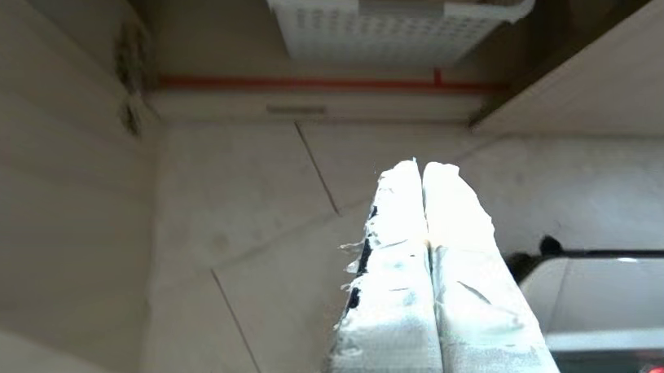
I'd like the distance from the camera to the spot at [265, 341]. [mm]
Somewhere near 714 millimetres.
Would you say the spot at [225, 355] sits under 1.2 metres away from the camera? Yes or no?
Yes.
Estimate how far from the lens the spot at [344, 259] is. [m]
I'd say 0.733 metres.
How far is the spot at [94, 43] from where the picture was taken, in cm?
Around 48.8 centimetres.
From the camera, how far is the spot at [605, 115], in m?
0.624 metres.
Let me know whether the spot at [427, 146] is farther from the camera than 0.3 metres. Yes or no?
Yes.
